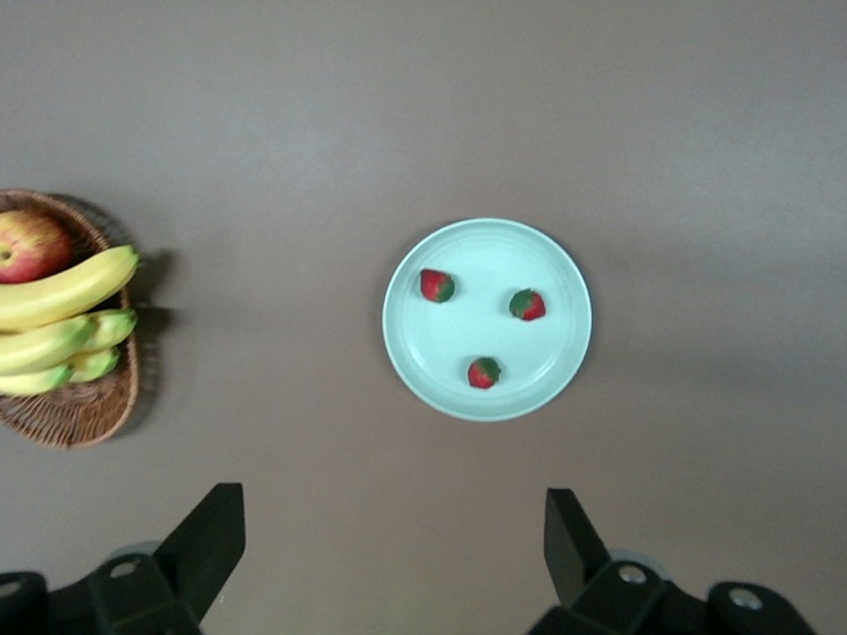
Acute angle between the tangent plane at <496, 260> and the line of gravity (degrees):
86°
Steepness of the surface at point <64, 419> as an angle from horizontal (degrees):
29°
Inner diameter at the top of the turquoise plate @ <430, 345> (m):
0.191 metres
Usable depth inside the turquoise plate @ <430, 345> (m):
0.022 metres
